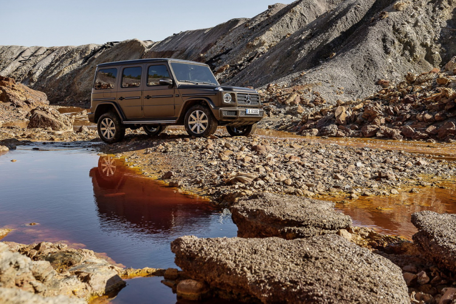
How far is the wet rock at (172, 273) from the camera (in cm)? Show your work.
Endpoints: (163, 273), (178, 273)
Physical size ≈ 13.5 cm
Size in the image = 178 - 163 = 15 px
Focal length ≈ 390 px
Distance = focal length × physical size / size in the image = 390 × 13.5 / 15 = 351.0 cm
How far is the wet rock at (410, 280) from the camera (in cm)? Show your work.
Endpoints: (408, 272), (408, 286)
Physical size ≈ 12.4 cm
Size in the image = 286 - 272 = 14 px
Distance = focal length × physical size / size in the image = 390 × 12.4 / 14 = 345.4 cm
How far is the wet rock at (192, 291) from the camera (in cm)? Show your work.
Endpoints: (176, 287), (208, 291)
Physical size ≈ 26.9 cm
Size in the image = √((208 - 176)² + (291 - 287)²) = 32 px
Distance = focal length × physical size / size in the image = 390 × 26.9 / 32 = 327.8 cm
